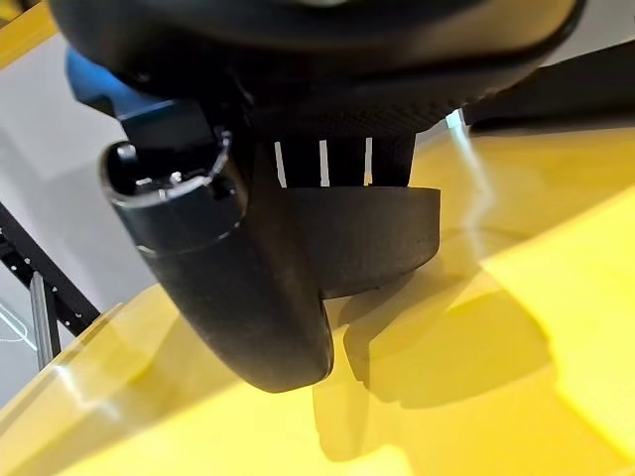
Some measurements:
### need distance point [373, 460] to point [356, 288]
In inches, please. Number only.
2.1

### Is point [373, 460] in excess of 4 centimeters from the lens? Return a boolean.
True

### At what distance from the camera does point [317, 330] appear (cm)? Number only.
8.0

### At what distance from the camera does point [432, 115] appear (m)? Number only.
0.065

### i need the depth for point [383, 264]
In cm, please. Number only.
8.8

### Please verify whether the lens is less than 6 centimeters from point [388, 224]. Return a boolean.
False

